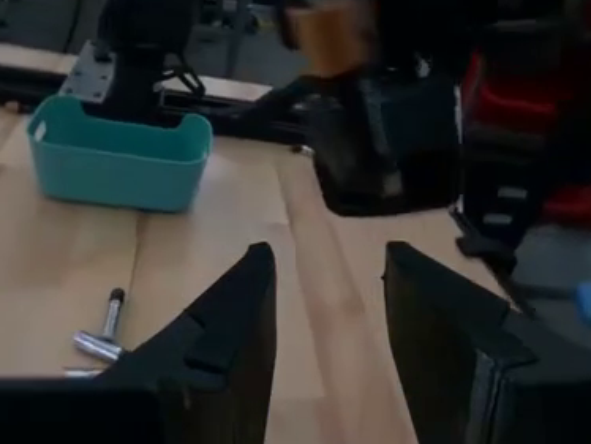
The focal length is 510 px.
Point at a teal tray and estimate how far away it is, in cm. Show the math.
Location: (109, 161)
Opposite edges: (30, 143), (203, 167)
Size in the image = √((203 - 30)² + (167 - 143)²) = 175 px
Actual size ≈ 14.0 cm
Distance from the camera = focal length × actual size / size in the image = 510 × 14.0 / 175 = 40.8 cm
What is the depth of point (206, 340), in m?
0.066
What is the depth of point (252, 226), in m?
0.473
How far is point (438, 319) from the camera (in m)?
0.075
